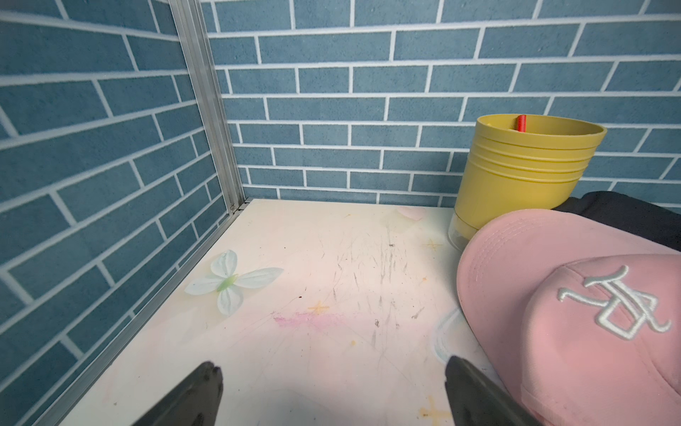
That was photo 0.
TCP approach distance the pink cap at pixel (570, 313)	5.4 cm
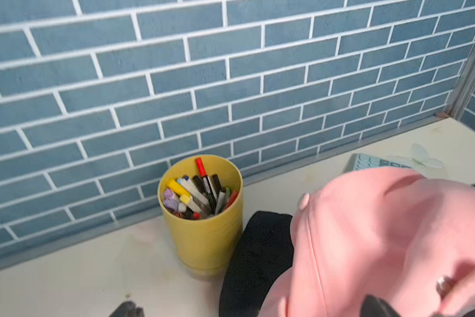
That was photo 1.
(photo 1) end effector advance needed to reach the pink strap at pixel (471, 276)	4.3 cm
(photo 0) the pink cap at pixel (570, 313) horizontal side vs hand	Right
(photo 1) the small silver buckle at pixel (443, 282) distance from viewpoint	15.3 cm
